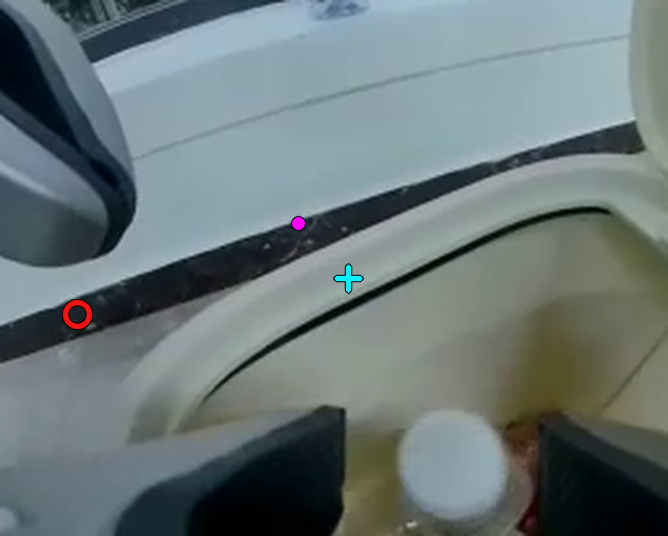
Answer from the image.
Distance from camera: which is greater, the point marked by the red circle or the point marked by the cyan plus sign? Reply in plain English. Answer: The point marked by the red circle.
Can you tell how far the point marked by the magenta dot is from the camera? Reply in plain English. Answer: Maybe 686 millimeters.
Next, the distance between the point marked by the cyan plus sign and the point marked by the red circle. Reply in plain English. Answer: About 761 millimeters.
